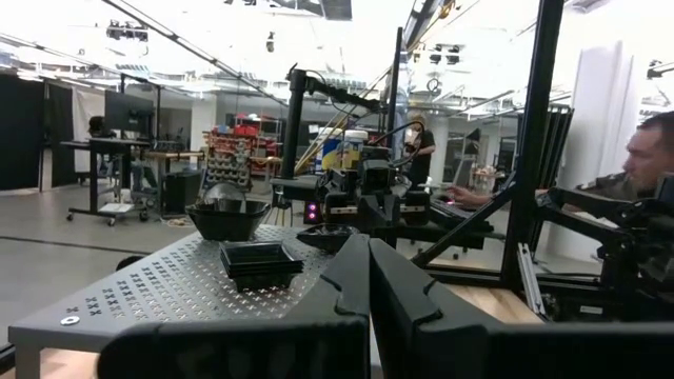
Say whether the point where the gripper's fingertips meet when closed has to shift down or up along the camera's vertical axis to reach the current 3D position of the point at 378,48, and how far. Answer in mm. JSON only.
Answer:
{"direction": "up", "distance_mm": 1663}

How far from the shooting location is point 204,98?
445.9cm

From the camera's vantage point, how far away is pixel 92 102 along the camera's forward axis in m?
3.940

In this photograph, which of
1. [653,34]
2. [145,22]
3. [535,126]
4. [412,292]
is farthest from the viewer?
[145,22]

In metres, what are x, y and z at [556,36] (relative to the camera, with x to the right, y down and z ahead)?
(0.410, -0.297, 0.639)

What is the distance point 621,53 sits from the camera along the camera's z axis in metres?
3.281

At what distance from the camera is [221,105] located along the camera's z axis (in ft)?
14.630

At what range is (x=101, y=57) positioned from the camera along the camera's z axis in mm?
4178

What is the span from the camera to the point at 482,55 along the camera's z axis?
3.898m

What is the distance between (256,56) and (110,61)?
1.843 metres

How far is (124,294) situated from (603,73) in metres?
4.322

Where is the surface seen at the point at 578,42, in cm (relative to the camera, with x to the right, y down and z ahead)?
(245.3, -154.4, 346.5)

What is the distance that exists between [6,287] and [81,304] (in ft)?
7.267

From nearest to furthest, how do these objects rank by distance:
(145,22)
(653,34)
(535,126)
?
(535,126), (653,34), (145,22)

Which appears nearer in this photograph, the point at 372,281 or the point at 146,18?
the point at 372,281

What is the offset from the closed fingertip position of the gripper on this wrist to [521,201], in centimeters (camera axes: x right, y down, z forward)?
(36.5, -0.1, 59.0)

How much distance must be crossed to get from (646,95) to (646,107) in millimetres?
119

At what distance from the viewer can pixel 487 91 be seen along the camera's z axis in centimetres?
397.7

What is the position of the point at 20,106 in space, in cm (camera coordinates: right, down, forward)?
(-339.2, -91.3, 358.5)

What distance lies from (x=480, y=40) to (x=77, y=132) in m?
4.736

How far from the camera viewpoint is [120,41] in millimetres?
4133

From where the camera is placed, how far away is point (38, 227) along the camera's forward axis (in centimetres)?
276.1

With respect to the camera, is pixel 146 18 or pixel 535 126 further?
pixel 146 18

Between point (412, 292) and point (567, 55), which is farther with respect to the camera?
point (567, 55)

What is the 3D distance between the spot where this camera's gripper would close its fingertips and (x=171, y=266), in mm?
480

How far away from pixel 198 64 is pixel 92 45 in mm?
1274

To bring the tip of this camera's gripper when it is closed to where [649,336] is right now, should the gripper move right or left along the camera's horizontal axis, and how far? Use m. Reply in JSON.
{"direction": "right", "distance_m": 0.023}
